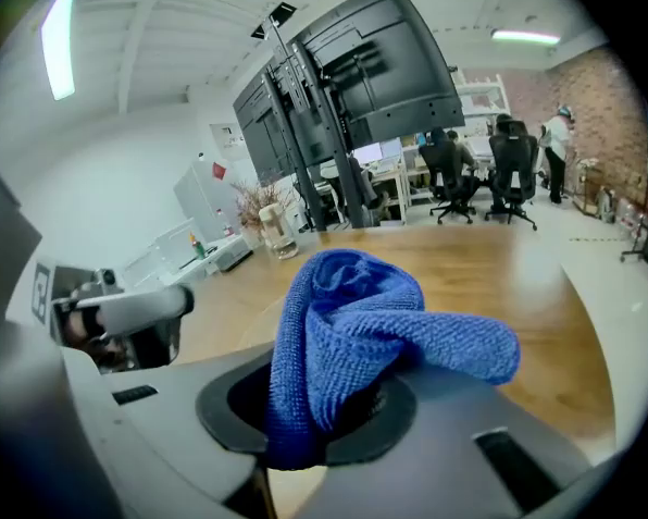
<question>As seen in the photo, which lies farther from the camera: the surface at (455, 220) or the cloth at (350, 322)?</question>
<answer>surface at (455, 220)</answer>
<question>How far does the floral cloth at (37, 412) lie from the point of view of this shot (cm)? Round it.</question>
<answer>Not in frame.</answer>
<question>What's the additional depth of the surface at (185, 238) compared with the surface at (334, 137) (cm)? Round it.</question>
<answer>34</answer>
